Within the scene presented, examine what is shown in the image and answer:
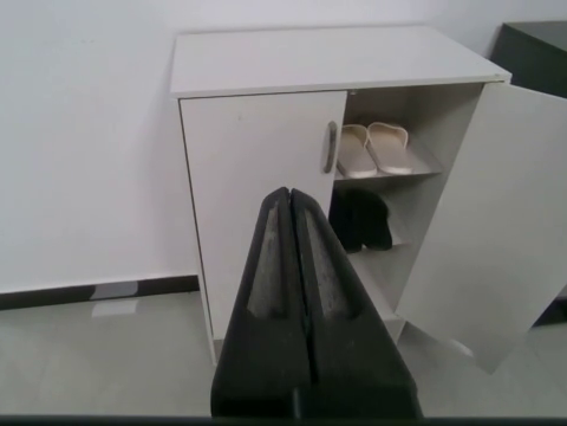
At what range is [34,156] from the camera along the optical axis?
85.7cm

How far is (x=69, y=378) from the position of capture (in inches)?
40.01

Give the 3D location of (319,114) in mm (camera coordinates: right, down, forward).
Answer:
(58, -160, 630)

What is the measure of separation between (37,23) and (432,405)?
1265 mm

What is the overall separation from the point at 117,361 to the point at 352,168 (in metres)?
0.84

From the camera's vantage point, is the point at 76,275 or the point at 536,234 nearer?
the point at 536,234

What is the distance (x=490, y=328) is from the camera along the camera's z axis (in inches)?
34.34

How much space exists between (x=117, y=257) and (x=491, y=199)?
0.97 metres

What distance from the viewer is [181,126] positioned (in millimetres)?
588

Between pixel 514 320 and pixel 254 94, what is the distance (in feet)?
2.31

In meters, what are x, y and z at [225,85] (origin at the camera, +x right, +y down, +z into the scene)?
(-0.089, -0.191, 0.578)

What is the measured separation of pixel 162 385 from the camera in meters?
1.02

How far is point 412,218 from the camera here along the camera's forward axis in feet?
3.10

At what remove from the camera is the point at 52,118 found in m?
0.81

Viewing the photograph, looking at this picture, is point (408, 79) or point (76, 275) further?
point (76, 275)

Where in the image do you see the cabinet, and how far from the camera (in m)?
(331, 59), 0.677 m

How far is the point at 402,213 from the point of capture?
995 millimetres
